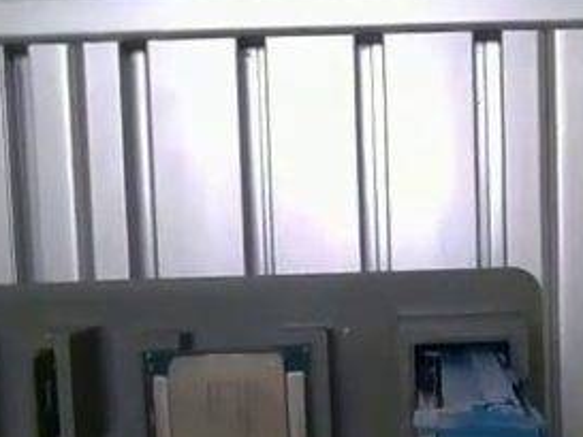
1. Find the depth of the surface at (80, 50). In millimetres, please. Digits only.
301
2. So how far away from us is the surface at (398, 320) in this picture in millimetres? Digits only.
271
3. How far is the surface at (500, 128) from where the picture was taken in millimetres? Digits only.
279
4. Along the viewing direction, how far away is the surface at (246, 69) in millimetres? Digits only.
292
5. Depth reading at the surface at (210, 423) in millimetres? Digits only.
268
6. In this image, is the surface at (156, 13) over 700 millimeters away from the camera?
no
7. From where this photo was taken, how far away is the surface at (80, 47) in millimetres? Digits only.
301
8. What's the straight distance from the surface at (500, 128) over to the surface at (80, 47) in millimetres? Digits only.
142
